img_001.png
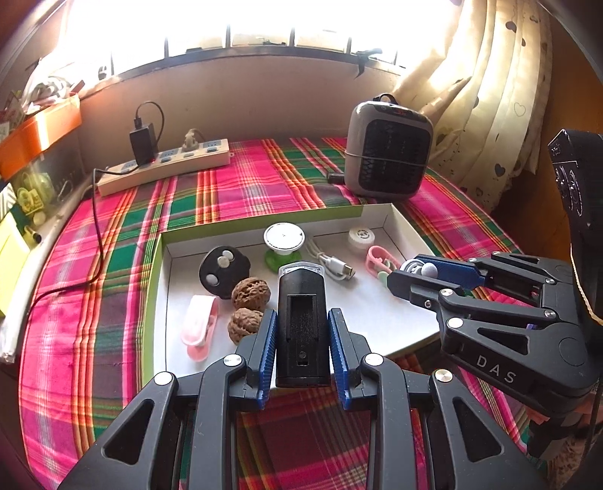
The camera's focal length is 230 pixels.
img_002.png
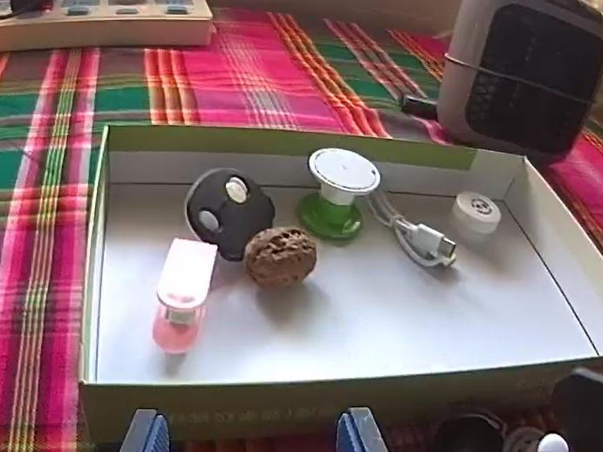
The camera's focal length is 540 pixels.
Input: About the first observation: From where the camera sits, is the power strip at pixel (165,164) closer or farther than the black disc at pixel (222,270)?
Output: Farther
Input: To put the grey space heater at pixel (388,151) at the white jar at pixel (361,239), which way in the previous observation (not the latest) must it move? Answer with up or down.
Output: Down
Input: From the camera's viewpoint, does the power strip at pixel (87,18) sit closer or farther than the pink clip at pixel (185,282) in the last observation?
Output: Farther
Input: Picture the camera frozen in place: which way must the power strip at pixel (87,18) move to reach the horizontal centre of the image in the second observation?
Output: Right
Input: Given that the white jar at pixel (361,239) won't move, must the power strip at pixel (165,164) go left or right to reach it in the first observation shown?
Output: Right
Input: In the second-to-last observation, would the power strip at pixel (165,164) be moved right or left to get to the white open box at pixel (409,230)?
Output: Right
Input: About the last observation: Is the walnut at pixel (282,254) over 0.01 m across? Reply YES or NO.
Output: YES
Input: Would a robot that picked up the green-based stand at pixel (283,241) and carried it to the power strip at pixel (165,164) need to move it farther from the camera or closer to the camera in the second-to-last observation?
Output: Farther
